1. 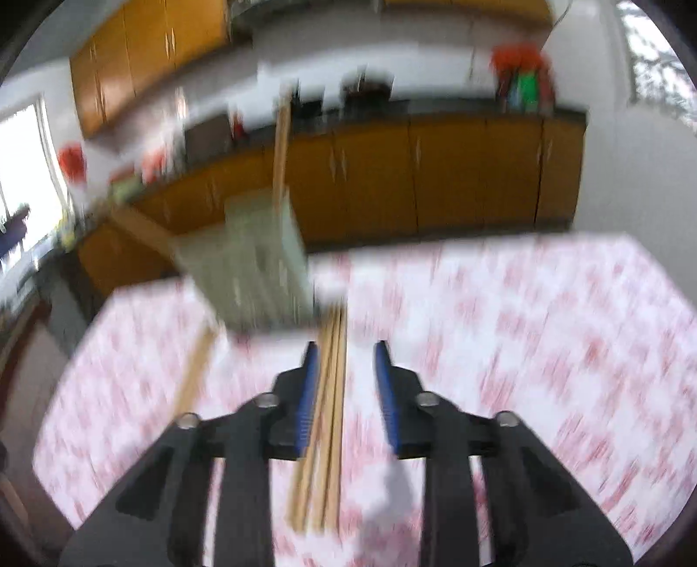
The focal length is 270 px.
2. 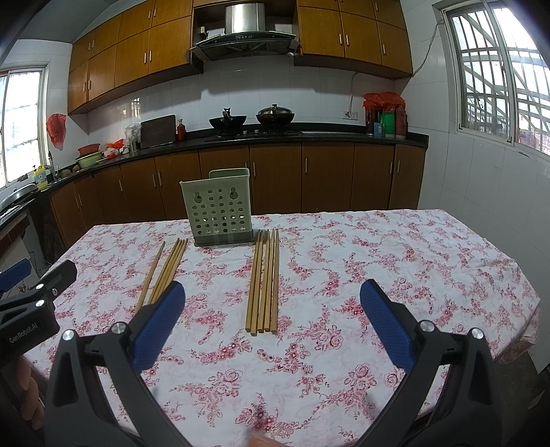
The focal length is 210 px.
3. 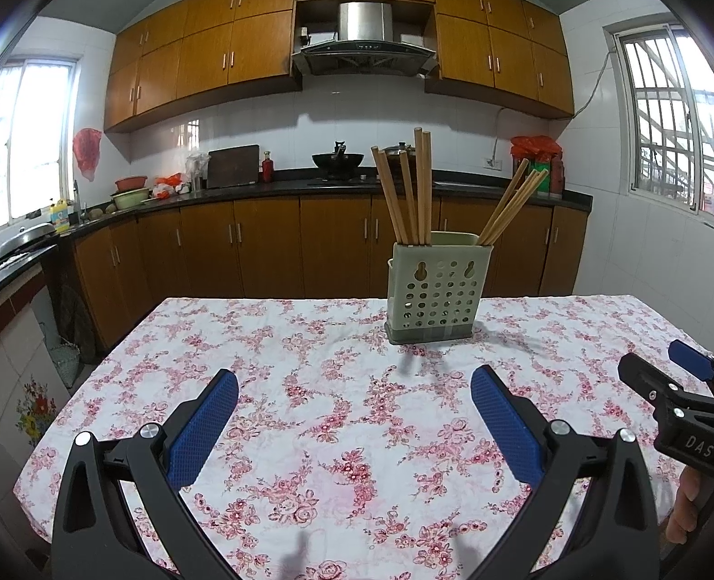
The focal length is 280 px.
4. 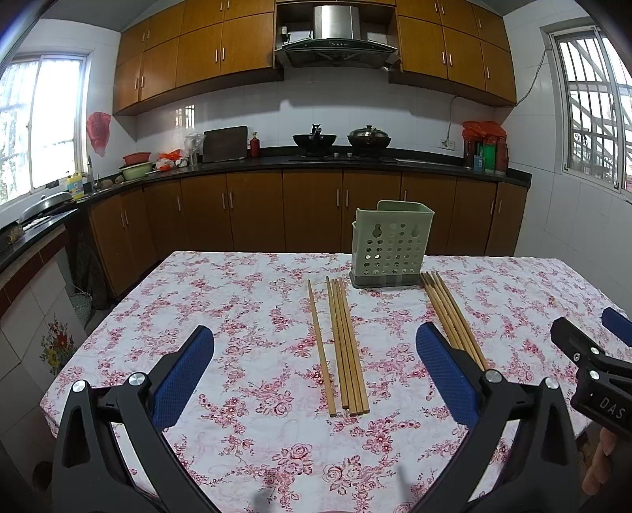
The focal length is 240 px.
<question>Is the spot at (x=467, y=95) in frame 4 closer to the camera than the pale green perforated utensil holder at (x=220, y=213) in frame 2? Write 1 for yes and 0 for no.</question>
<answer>0</answer>
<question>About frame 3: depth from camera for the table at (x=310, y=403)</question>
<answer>27.6 cm</answer>
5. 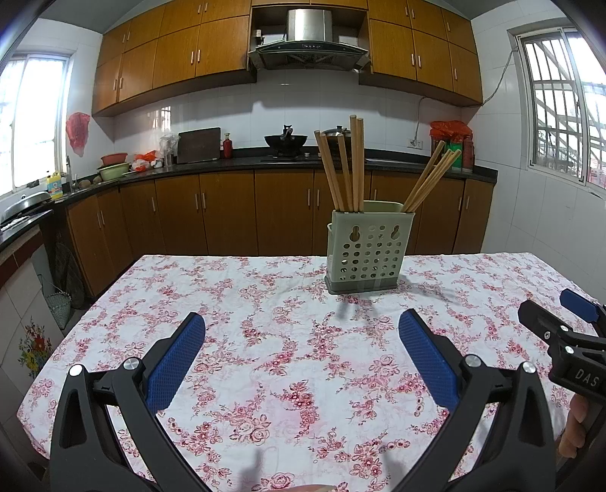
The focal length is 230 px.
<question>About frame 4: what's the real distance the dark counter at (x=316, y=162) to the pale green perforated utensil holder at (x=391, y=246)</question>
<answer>117.8 cm</answer>
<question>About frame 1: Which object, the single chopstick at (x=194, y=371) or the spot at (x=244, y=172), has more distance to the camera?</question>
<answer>the spot at (x=244, y=172)</answer>
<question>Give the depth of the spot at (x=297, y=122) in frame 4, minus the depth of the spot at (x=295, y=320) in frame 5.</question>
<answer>146.6 cm</answer>
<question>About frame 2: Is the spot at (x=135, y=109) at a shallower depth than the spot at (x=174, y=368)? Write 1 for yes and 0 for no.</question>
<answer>0</answer>
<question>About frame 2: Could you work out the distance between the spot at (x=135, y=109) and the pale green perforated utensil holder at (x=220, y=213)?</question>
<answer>221.5 cm</answer>
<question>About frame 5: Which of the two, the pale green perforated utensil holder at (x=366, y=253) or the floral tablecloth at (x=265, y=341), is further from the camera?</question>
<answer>the pale green perforated utensil holder</answer>
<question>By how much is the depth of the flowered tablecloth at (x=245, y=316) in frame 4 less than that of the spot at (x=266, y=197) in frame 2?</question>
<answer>124.2 cm</answer>
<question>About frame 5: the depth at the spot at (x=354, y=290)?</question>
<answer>38.1 cm</answer>
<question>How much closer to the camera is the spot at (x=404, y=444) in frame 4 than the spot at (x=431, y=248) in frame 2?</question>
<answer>20.7 cm</answer>
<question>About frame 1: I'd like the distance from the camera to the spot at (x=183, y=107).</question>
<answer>144.7 cm</answer>
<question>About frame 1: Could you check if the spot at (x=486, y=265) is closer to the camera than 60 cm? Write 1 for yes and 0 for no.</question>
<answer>1</answer>
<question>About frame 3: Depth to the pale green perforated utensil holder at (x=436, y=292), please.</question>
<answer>34.9 cm</answer>
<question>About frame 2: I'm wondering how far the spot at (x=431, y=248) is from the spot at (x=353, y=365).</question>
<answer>34.1 cm</answer>
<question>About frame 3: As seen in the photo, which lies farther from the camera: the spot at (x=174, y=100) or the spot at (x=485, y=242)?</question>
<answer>the spot at (x=174, y=100)</answer>
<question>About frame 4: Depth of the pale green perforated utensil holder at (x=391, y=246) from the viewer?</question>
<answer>38.7 cm</answer>
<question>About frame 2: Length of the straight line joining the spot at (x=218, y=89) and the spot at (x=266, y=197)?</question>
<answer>117.7 cm</answer>
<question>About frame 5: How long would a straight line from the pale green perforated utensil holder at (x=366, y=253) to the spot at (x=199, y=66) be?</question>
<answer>180.6 cm</answer>
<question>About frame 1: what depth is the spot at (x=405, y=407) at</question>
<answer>7.9 cm</answer>
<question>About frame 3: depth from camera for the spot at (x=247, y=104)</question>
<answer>161.2 cm</answer>
